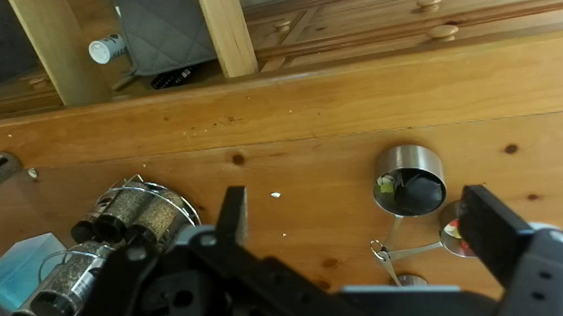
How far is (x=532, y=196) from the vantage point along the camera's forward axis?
0.491 meters

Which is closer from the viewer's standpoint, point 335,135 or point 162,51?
point 335,135

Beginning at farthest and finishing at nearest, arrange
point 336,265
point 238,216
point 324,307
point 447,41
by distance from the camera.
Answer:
point 336,265, point 447,41, point 238,216, point 324,307

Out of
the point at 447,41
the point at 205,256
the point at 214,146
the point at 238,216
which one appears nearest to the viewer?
the point at 205,256

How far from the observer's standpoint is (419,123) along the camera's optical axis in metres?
0.466

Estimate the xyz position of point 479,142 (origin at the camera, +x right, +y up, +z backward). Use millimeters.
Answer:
(230, 18, -464)

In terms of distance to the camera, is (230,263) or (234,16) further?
(234,16)

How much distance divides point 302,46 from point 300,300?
52.6 cm

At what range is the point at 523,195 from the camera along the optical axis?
1.618ft

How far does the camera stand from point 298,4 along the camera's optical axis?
84.4 centimetres

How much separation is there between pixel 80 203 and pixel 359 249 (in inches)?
18.65

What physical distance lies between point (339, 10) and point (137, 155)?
1.380 feet

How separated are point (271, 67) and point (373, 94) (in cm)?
14.9

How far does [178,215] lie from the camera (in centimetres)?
58.2

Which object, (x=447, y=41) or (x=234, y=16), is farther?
(x=234, y=16)

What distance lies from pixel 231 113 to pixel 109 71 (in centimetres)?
31.9

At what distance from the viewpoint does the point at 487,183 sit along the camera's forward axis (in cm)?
49.3

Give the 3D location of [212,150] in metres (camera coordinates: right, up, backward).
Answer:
(-0.096, 0.010, -0.556)

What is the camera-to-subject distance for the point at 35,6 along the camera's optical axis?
59.0 cm

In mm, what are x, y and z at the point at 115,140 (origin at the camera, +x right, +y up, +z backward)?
(-246, 26, -588)

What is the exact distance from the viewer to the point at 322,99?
474 mm

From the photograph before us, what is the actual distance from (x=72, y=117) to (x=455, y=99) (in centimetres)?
52.0

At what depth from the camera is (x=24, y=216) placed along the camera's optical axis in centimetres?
74.7
